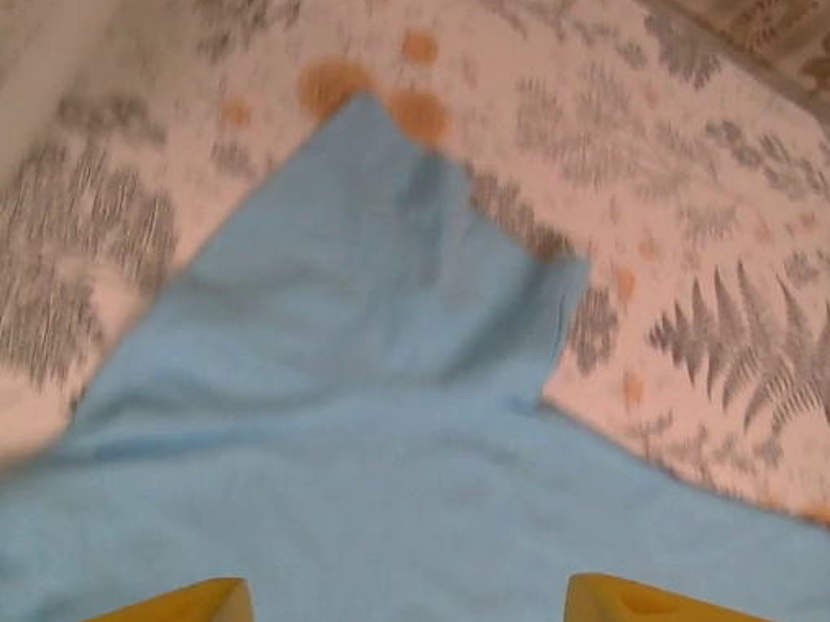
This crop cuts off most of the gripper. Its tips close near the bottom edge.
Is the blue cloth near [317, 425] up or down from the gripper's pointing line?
down

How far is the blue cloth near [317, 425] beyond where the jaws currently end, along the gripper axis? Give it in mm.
177 mm

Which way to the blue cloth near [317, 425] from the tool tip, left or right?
left

